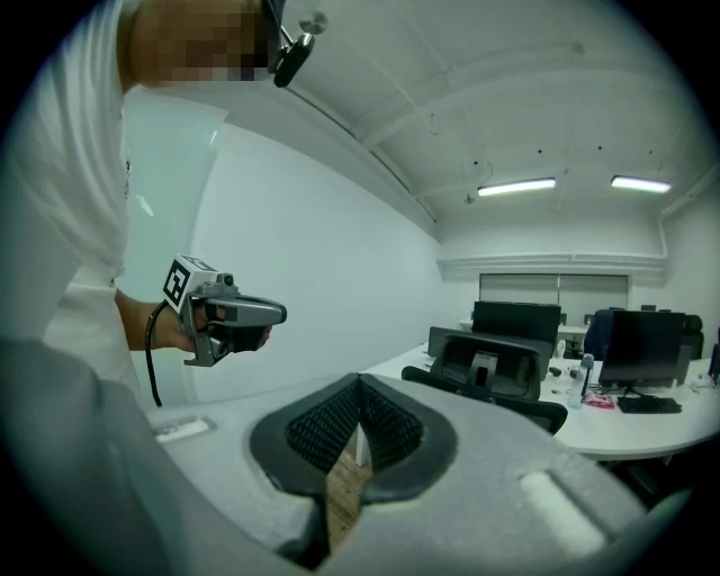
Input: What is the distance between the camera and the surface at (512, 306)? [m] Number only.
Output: 0.997
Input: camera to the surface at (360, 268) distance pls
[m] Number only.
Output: 2.080
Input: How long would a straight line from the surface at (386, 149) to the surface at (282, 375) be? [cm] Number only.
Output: 365.8
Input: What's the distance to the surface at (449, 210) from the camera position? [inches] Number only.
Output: 155.2
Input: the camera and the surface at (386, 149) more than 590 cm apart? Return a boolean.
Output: false
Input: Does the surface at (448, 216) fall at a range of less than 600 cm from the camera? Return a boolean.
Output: true
